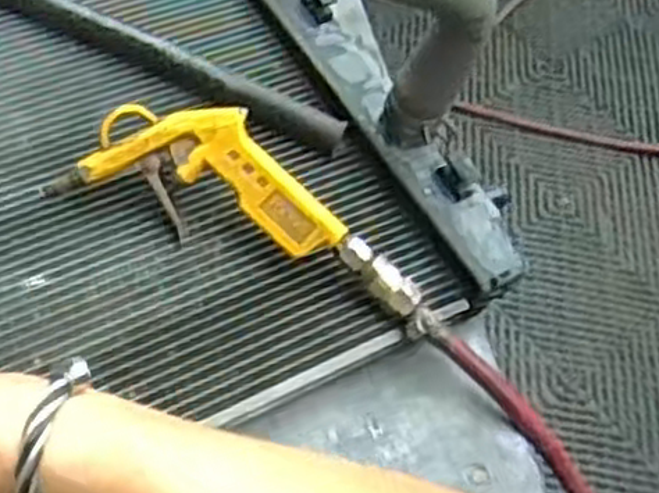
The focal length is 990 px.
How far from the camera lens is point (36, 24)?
65.1cm

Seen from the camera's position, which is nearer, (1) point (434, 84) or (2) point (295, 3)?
(1) point (434, 84)

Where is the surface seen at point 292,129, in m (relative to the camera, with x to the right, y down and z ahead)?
(-0.024, -0.074, 0.632)

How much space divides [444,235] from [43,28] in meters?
0.30

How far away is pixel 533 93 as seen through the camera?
167.1 cm

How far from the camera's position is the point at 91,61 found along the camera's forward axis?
0.64 metres

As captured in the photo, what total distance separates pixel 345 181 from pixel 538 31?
1.20 metres

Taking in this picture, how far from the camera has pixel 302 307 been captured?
57.5 cm

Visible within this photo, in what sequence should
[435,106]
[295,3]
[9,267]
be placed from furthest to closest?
[295,3] > [435,106] > [9,267]

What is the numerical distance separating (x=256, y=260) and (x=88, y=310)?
104mm

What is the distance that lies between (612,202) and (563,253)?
0.14 metres

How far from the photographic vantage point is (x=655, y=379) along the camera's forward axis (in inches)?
55.02

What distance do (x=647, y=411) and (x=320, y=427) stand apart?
0.90 m

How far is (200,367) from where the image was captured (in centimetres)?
54.8

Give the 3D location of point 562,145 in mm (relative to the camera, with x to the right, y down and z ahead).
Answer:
(348, -157, 1569)

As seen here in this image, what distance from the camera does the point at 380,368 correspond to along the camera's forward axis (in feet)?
1.95

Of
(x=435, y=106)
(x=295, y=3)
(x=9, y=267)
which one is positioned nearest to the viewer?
(x=9, y=267)

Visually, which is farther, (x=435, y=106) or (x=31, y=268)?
(x=435, y=106)

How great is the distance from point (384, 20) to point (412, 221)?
214 mm

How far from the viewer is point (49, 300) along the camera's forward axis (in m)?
0.55

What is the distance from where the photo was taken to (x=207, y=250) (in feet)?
1.91

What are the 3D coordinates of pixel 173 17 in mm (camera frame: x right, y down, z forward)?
(-109, -161, 677)
